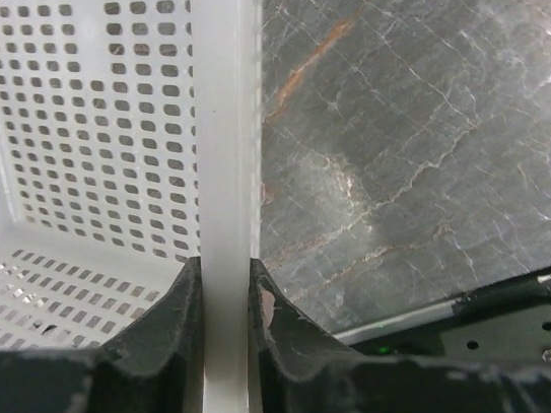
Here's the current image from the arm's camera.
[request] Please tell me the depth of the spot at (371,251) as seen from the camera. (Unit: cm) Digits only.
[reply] 26.7
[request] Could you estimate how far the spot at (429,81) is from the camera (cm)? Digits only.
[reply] 22.5
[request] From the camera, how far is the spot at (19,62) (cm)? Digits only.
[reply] 26.9
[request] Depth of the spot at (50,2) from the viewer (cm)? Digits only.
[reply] 24.8
